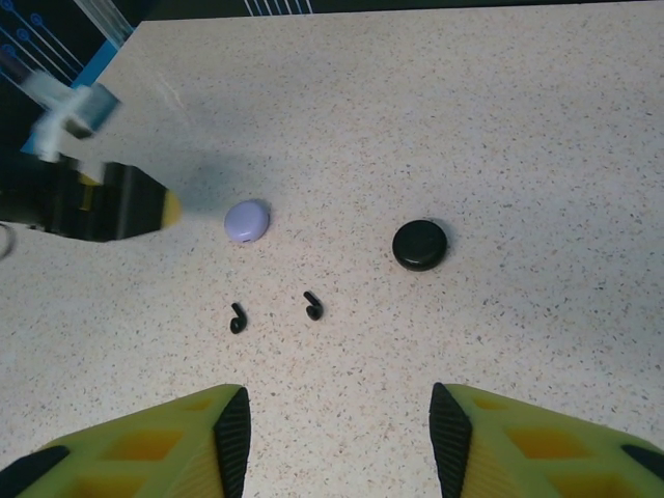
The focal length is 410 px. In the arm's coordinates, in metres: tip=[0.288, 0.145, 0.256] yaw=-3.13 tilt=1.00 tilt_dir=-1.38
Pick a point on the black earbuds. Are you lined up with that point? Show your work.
Black earbuds: at (312, 305)
Spot straight below the gripper: (430, 458)
Gap right in the image ~ -0.091 m
Gap up in the image ~ 0.130 m
Image right, in the arm's axes = (cos(yaw), sin(yaw)) = (cos(-3.13), sin(-3.13)) = (-1.000, -0.012)
Image up, in the arm's axes = (-sin(yaw), cos(yaw)) = (0.012, -1.000)
Move = gap right * image right + gap up * image up = -0.091 * (-1.000, -0.012) + 0.130 * (0.012, -1.000) = (0.093, -0.129) m
New position = tip + move = (0.288, 0.145) + (0.093, -0.129) = (0.381, 0.016) m
Length of the move = sqrt(0.093**2 + (-0.129)**2) = 0.159 m
Lined up (within 0.02 m)? 0.159 >= 0.02, so no
